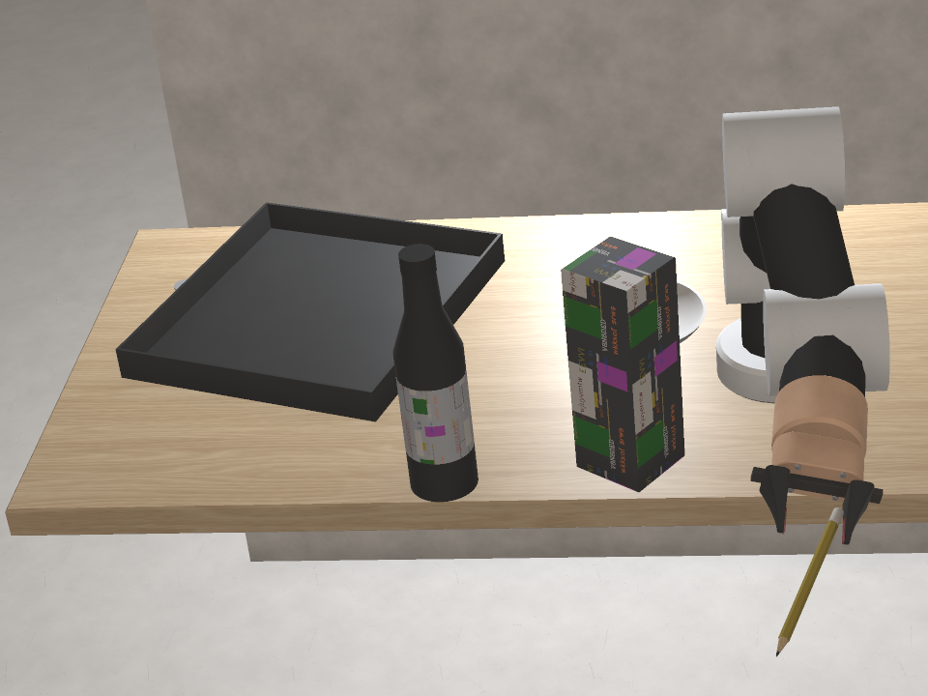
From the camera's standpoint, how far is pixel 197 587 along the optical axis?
2779mm

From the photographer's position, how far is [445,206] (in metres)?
2.495

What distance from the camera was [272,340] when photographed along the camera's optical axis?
206.6 centimetres

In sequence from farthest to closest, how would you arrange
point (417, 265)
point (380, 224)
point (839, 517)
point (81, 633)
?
point (81, 633)
point (380, 224)
point (417, 265)
point (839, 517)

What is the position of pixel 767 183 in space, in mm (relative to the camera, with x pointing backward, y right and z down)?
(-1668, 241, -131)

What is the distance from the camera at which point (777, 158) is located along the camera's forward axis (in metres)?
1.663

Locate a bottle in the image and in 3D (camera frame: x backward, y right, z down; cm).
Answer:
[432, 386], at (-175.3, -2.6, 3.2)

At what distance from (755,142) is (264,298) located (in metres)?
0.651

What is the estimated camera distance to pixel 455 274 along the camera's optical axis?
2.143 metres

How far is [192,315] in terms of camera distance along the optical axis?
2.122 meters

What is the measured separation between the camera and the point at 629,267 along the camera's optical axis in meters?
1.726

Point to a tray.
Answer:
(304,309)

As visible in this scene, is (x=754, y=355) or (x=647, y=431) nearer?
(x=647, y=431)

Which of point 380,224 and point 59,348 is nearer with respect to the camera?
point 380,224

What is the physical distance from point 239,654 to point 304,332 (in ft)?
2.352

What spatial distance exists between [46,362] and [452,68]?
3.813ft

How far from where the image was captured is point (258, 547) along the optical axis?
280.2 centimetres

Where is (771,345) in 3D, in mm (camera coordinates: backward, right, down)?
(-1637, 240, -2)

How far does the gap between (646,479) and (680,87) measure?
0.715 m
